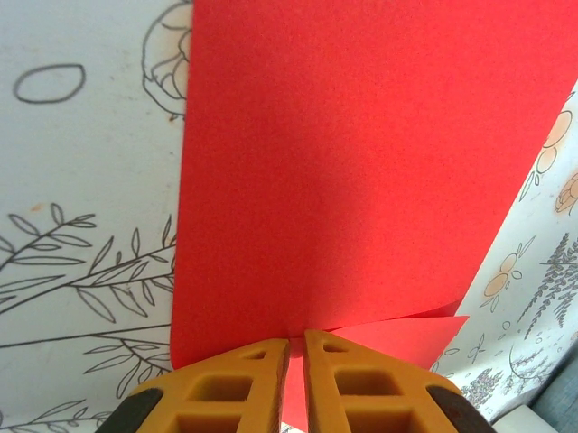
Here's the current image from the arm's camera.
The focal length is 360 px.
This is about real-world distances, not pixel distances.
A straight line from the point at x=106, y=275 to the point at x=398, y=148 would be 6 cm long.
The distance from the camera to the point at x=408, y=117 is 8 cm.
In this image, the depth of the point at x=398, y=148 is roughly 8 cm.
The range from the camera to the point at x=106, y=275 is 6 cm.
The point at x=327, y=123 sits 7 cm from the camera.
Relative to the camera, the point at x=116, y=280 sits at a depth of 6 cm.
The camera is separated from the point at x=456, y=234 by 11 cm.
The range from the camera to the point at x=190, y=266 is 7 cm.
